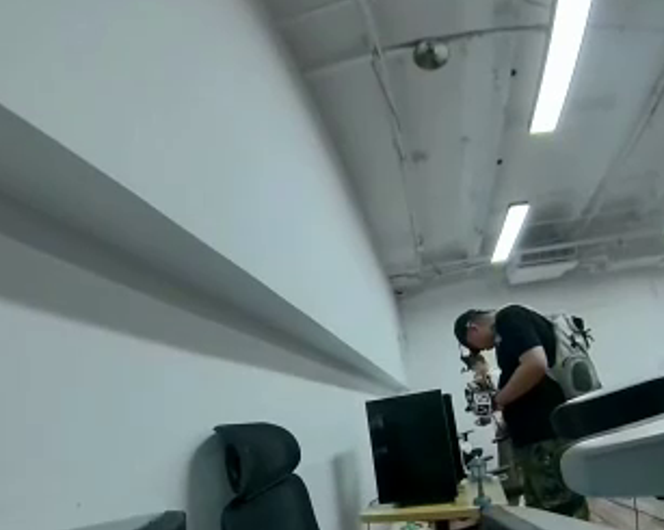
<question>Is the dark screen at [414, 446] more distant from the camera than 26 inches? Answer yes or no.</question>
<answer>Yes.</answer>
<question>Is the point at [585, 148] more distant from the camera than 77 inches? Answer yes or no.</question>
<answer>Yes.</answer>
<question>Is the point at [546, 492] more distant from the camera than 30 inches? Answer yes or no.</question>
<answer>Yes.</answer>
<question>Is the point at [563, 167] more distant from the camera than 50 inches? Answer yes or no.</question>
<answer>Yes.</answer>
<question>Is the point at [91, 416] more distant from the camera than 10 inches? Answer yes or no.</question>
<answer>Yes.</answer>
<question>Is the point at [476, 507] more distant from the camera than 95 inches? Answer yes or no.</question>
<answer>No.</answer>
